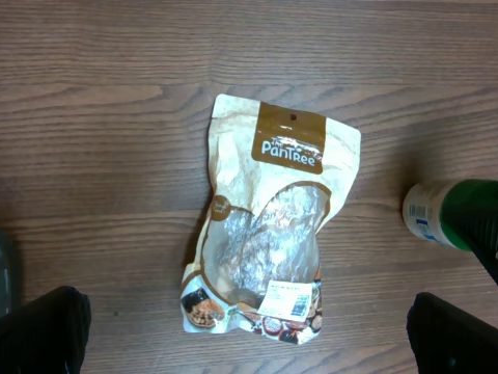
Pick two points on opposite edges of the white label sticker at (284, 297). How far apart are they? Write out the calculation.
Real size ≈ 3.4 cm
Edges: (282, 318), (287, 283)
Size in pixels = √((287 - 282)² + (318 - 283)²) = 35 px
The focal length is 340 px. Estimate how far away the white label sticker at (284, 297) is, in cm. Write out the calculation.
Distance from the camera = focal length × real size / size in pixels = 340 × 3.4 / 35 = 33.0 cm
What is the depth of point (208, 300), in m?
0.301
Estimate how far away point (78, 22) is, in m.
0.314
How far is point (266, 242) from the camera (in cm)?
30.6
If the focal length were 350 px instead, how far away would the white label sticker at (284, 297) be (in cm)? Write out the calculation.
Distance from the camera = focal length × real size / size in pixels = 350 × 3.4 / 35 = 34.0 cm
